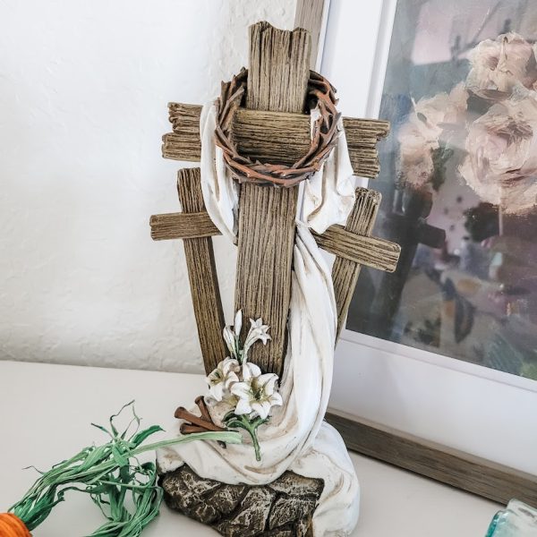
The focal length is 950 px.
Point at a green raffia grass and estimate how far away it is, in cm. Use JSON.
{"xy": [109, 480], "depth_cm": 51.8}
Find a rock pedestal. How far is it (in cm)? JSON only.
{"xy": [246, 504], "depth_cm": 52.5}
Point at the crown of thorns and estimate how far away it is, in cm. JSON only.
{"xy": [278, 170], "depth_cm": 49.8}
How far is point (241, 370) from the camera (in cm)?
53.9
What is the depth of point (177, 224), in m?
0.55
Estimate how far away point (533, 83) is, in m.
0.56
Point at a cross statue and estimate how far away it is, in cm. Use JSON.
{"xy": [268, 205], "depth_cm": 52.3}
